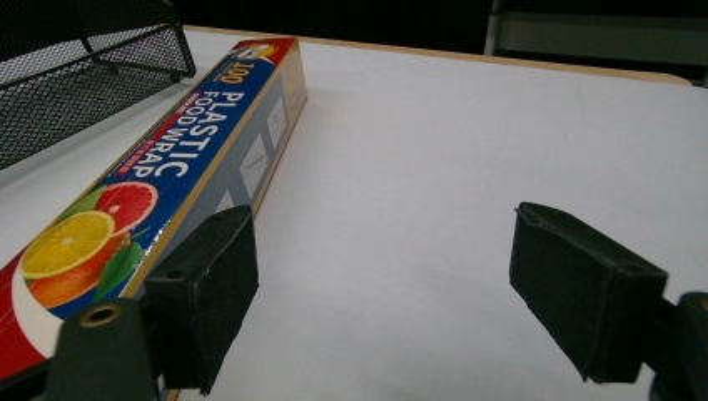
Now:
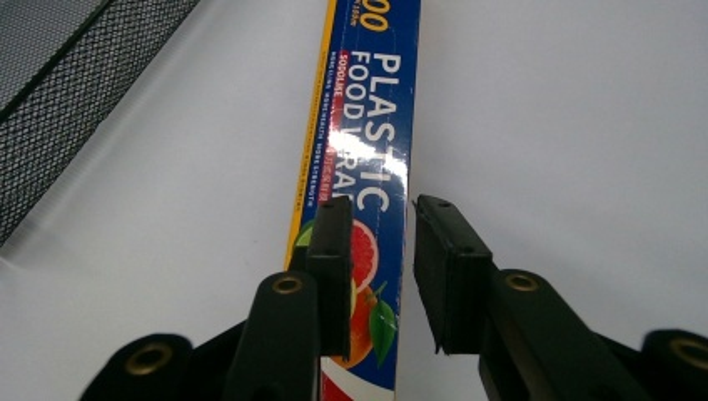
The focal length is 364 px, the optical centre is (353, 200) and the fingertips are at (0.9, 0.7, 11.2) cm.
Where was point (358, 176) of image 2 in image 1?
[167, 155]
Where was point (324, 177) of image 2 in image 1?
[133, 157]
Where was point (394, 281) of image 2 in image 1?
[159, 227]
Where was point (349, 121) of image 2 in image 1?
[179, 125]
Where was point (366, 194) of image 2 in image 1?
[168, 166]
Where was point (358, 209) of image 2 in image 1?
[153, 176]
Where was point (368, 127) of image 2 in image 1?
[194, 128]
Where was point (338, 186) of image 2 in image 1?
[143, 162]
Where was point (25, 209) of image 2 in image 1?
out of view
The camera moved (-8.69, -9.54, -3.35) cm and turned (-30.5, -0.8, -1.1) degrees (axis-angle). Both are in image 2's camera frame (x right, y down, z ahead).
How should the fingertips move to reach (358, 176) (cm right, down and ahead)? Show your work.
Match in image 1: (167, 155)
Lens distortion: small
Without the rotation = (167, 155) rotated by (30.5, 0.8, 1.1) degrees = (131, -83)
Shift in y = -83 - 176 = -259 px
Pixels from centre = -83 - 200 = -283 px
Depth = (focal length · move down - pixels from centre · move ahead) / shift = (364 · (-9.54) - (-283) · (-3.35)) / (-259) = (-3472.56 - 948.05) / (-259) = -4420.61 / (-259) = 17.1 cm
Right of the camera = (x - centre x) · depth / focal length = (358 - 353) · 17.1 / 364 = 0.2 cm
Down from the camera = (y - centre y) · depth / focal length = (176 - 200) · 17.1 / 364 = -1.1 cm
From the fingertips = (right, down, depth) - fingertips = (0.2, -1.1, 17.1) - (0.9, 0.7, 11.2) = (-0.7, -1.8, 5.9) cm
Between the fingers? no
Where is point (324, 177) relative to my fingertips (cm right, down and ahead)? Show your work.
Match in image 1: (133, 157)
Lens distortion: small
Without the rotation = (133, 157) rotated by (30.5, 0.8, 1.1) degrees = (89, -81)
Shift in y = -81 - 177 = -258 px
Pixels from centre = -81 - 200 = -281 px
Depth = (focal length · move down - pixels from centre · move ahead) / shift = (364 · (-9.54) - (-281) · (-3.35)) / (-258) = (-3472.56 - 941.35) / (-258) = -4413.91 / (-258) = 17.1 cm
Right of the camera = (x - centre x) · depth / focal length = (324 - 353) · 17.1 / 364 = -1.4 cm
Down from the camera = (y - centre y) · depth / focal length = (177 - 200) · 17.1 / 364 = -1.1 cm
From the fingertips = (right, down, depth) - fingertips = (-1.4, -1.1, 17.1) - (0.9, 0.7, 11.2) = (-2.3, -1.8, 5.9) cm
Between the fingers? no
